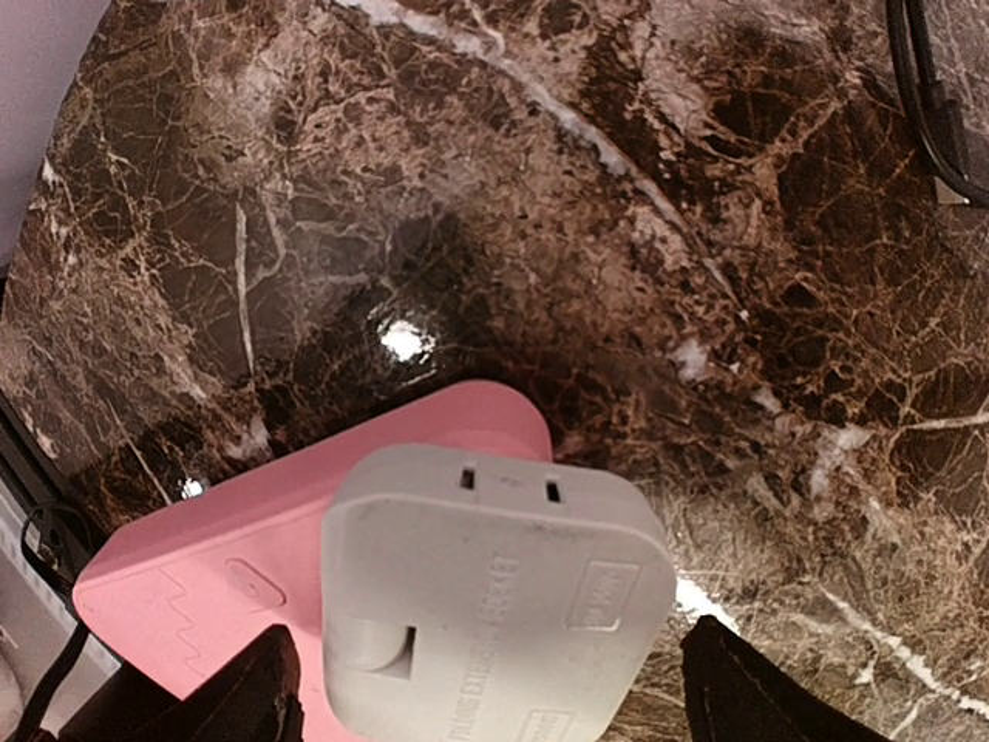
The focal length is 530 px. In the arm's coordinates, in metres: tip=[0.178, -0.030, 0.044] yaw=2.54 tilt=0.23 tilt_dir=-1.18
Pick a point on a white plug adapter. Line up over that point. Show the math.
White plug adapter: pixel (499, 588)
Where the gripper would land: (494, 653)
Error right in the image ≈ 0.003 m
Error up in the image ≈ 0.028 m
Image right, in the arm's axes = (cos(yaw), sin(yaw)) = (cos(2.54), sin(2.54)) = (-0.824, 0.566)
Image up, in the arm's axes = (-sin(yaw), cos(yaw)) = (-0.566, -0.824)
Move = error right × image right + error up × image up = 0.003 × (-0.824, 0.566) + 0.028 × (-0.566, -0.824) = (-0.018, -0.021) m
Goal = tip + move = (0.178, -0.030) + (-0.018, -0.021) = (0.160, -0.051) m
Distance to move = √((-0.018)² + (-0.021)²) = 0.028 m
Lined up already (within 0.02 m)? 0.028 ≥ 0.02, so no
